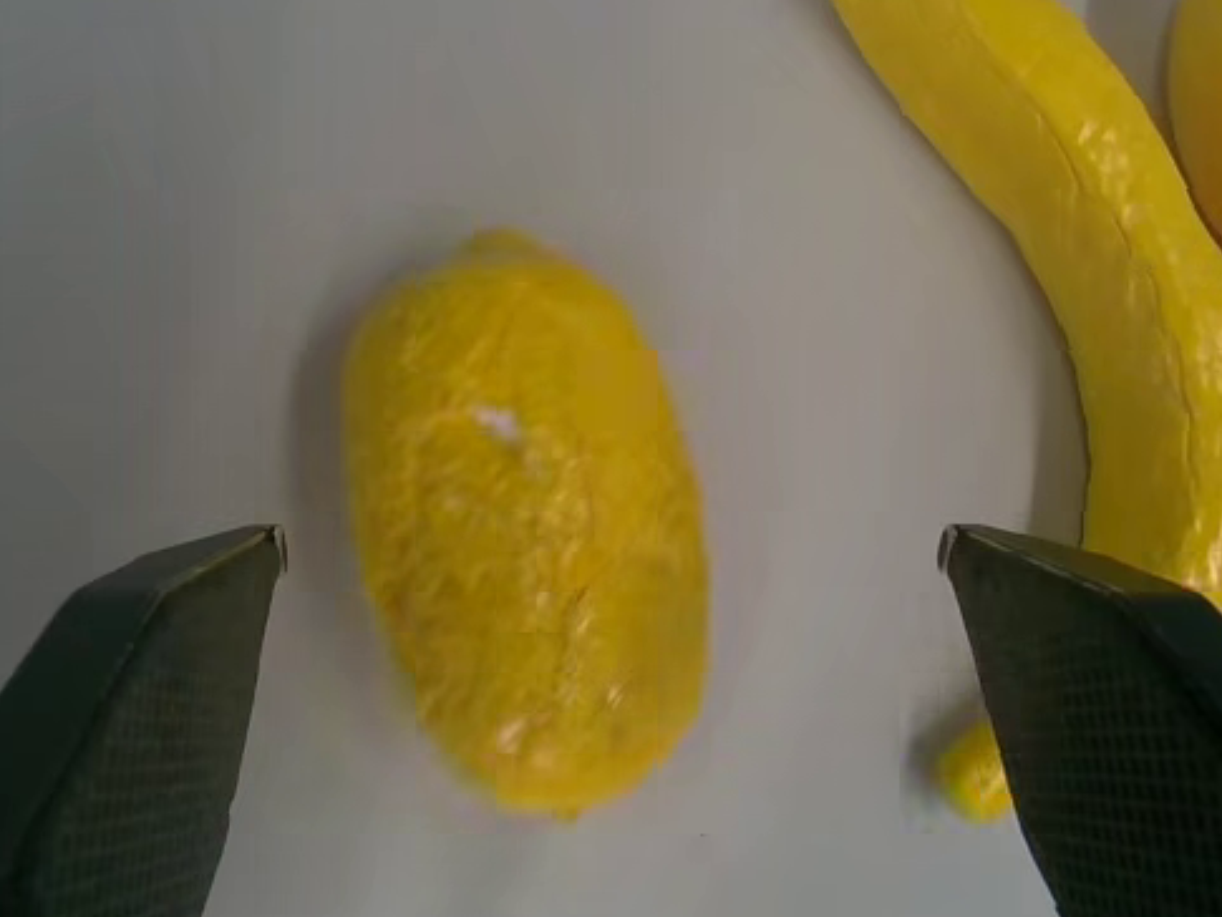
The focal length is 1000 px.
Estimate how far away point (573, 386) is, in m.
0.120
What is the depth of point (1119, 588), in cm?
7.5
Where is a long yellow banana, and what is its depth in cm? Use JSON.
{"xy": [993, 69], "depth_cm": 16.9}
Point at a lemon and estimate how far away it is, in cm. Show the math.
Pixel: (530, 540)
Opposite edges: (444, 265), (615, 795)
Size in pixels = √((615 - 444)² + (795 - 265)²) = 557 px
Actual size ≈ 6.9 cm
Depth = focal length × actual size / size in pixels = 1000 × 6.9 / 557 = 12.4 cm
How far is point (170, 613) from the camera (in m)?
0.073
